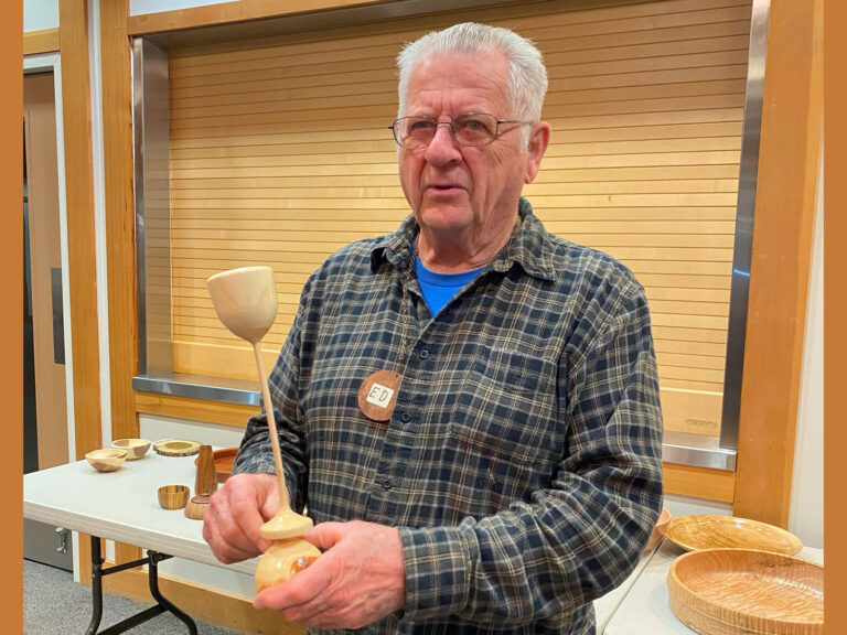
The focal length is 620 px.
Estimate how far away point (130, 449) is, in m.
2.302
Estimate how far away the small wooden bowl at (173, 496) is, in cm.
182.7
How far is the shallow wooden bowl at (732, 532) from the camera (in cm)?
174.0
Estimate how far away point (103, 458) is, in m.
2.115
